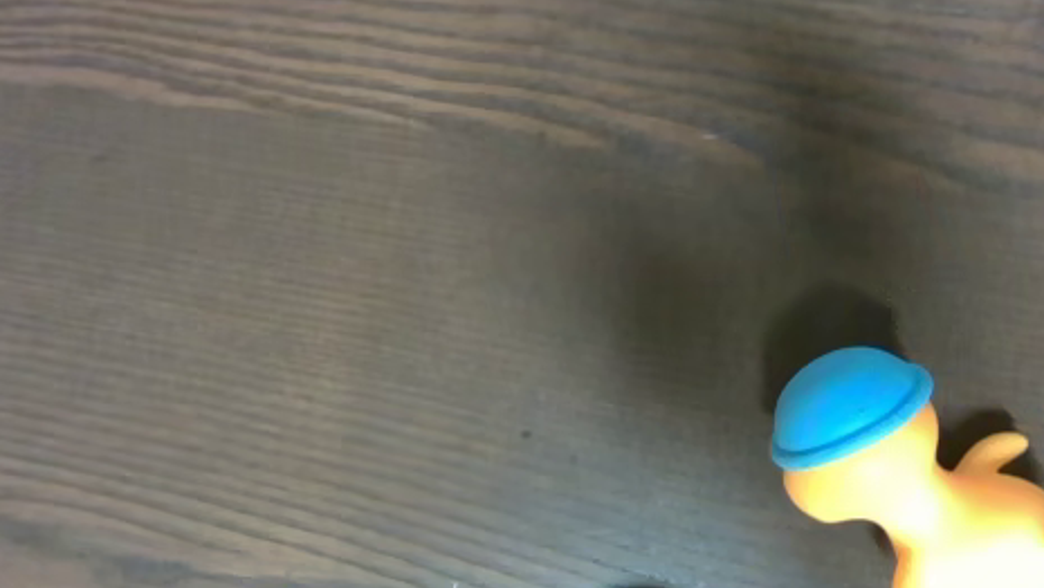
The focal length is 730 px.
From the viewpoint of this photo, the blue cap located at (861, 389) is 21.4cm away.
